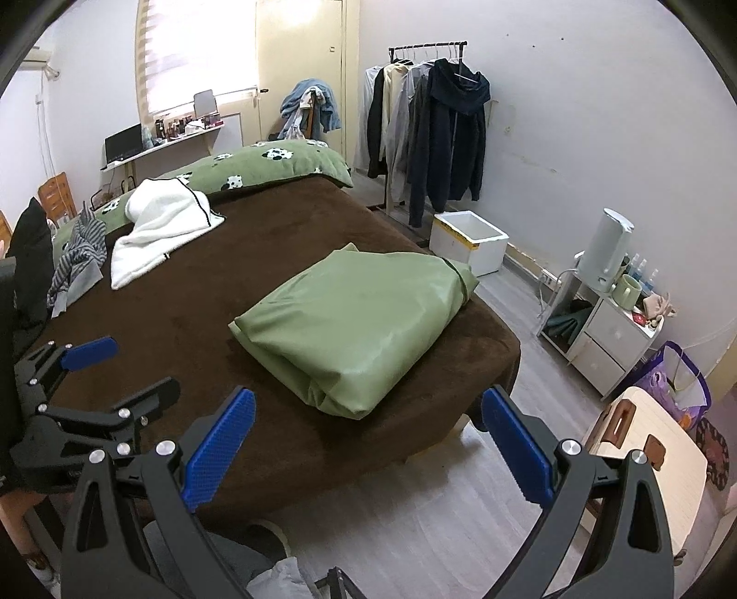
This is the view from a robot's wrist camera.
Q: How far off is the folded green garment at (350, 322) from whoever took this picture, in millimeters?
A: around 378 millimeters
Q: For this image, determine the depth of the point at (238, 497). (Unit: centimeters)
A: around 27.9 centimeters
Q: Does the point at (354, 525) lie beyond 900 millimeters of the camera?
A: no
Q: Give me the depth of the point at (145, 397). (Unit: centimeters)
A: around 12.0 centimeters
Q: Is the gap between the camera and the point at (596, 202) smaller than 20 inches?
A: no
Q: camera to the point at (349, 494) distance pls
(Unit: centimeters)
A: around 62.7 centimeters
